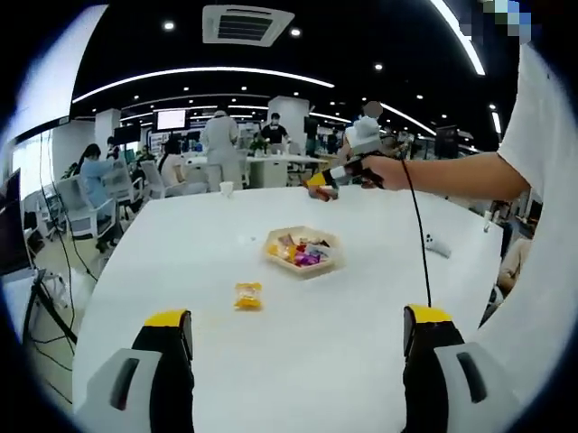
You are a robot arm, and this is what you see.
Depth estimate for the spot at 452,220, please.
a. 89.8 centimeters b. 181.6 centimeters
a
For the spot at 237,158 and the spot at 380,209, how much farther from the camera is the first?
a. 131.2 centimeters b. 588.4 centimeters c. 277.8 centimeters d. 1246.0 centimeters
a
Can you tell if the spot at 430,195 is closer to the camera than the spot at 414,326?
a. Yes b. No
b
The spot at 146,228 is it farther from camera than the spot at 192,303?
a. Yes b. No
a
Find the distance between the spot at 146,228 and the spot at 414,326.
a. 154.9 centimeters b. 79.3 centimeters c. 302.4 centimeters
b
